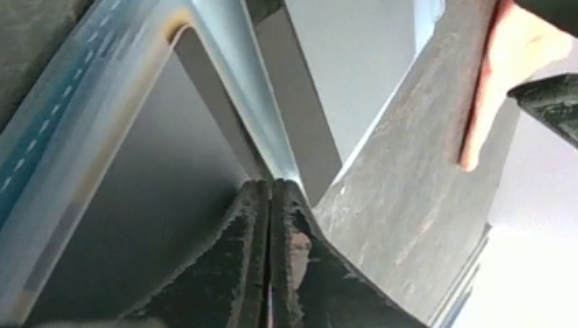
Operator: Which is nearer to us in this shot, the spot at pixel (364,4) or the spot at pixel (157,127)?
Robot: the spot at pixel (157,127)
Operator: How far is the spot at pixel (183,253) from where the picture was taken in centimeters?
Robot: 13.3 cm
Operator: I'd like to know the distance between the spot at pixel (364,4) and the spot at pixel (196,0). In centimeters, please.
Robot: 6.0 cm
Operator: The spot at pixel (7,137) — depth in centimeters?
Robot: 9.7 cm
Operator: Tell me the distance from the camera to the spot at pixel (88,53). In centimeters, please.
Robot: 9.8 cm
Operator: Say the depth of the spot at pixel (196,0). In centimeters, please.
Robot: 10.7 cm
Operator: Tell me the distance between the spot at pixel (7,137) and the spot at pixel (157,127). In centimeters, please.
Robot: 2.3 cm
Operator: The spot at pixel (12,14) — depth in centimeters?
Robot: 9.0 cm
